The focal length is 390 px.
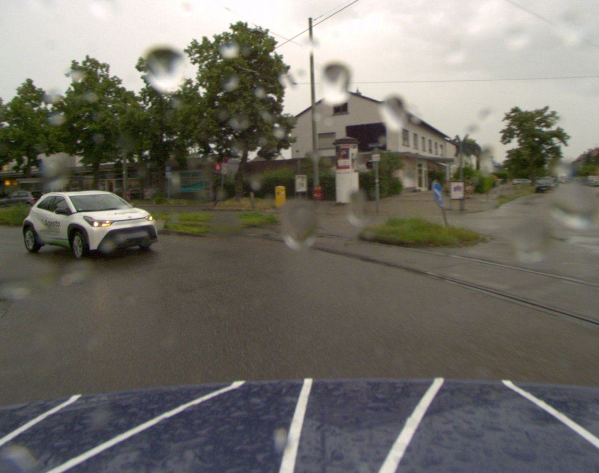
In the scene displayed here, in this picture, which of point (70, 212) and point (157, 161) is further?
point (157, 161)

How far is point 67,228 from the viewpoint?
344 inches

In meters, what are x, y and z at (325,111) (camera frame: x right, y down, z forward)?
(2.26, -11.02, 32.98)

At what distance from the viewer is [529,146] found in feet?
176

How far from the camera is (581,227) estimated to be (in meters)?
12.4

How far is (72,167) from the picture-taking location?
145 feet

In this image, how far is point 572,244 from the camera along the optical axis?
30.1ft

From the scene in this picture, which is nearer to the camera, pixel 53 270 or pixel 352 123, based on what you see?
pixel 53 270

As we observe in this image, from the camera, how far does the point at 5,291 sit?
23.3ft

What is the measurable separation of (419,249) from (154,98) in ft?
90.0

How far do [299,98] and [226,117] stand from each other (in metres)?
4.92

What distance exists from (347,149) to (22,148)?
1344 inches

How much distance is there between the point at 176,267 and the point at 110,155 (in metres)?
28.5

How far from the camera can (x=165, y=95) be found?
28218 mm

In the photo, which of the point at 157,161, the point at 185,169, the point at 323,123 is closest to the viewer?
the point at 157,161

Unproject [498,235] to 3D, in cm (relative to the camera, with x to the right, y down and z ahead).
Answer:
(566, -5, 1101)

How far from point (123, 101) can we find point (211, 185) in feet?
35.2

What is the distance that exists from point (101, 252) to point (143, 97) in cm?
2410

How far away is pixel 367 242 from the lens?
32.1ft

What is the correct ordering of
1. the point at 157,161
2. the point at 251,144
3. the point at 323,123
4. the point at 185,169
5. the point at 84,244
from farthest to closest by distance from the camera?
the point at 185,169 > the point at 323,123 > the point at 157,161 > the point at 251,144 > the point at 84,244

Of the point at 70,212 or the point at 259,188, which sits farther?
the point at 259,188

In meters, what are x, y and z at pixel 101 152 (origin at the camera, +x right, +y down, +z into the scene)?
(-16.96, -7.24, 32.88)

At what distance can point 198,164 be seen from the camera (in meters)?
35.4
